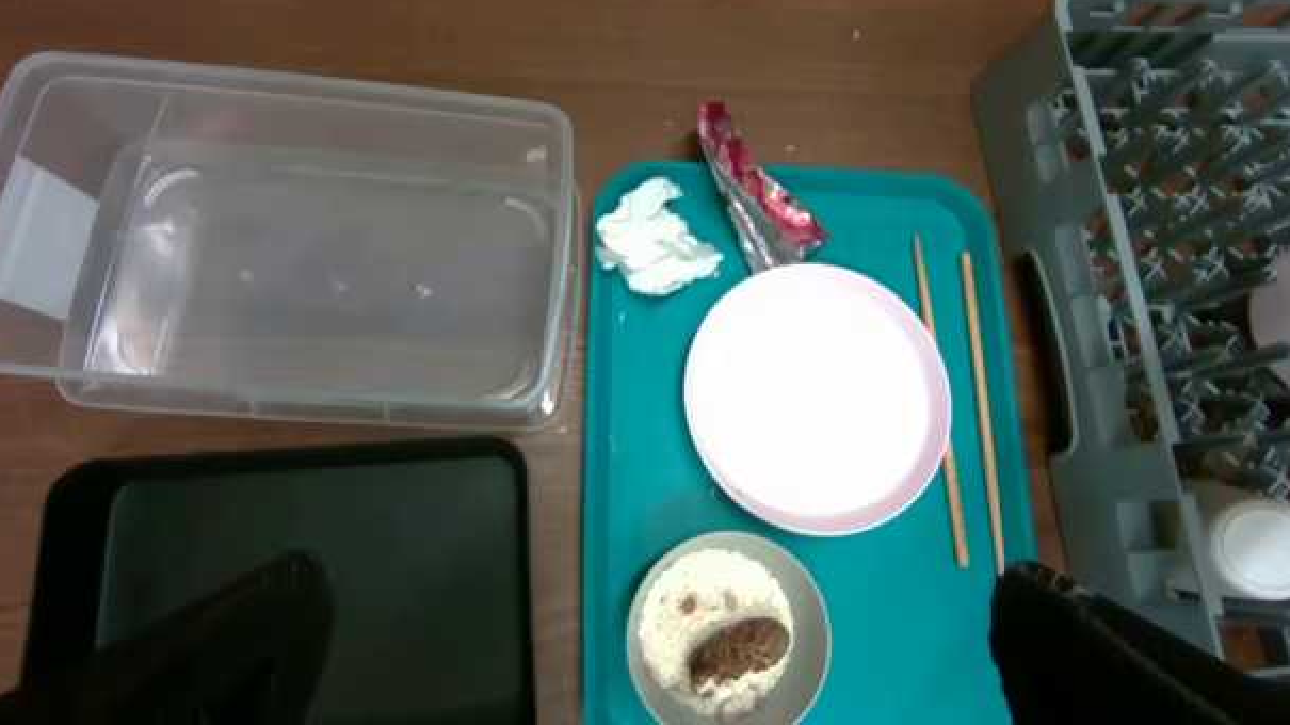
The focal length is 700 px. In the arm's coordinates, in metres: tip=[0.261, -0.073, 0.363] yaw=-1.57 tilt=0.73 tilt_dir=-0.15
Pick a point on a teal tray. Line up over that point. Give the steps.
Teal tray: at (911, 670)
Spot straight below the gripper: (587, 545)
Error right in the picture: about 0.214 m
Error up in the picture: about -0.078 m
Picture right, in the arm's axes = (cos(yaw), sin(yaw)) = (cos(-1.57), sin(-1.57)) = (0.001, -1.000)
Picture up, in the arm's axes = (-sin(yaw), cos(yaw)) = (1.000, 0.001)
Move = error right * picture right + error up * picture up = 0.214 * (0.001, -1.000) + (-0.078) * (1.000, 0.001) = (-0.078, -0.214) m
Goal = tip + move = (0.261, -0.073) + (-0.078, -0.214) = (0.183, -0.287) m
Distance to move = sqrt((-0.078)^2 + (-0.214)^2) = 0.228 m
Lined up already (within 0.02 m)? 0.228 >= 0.02, so no
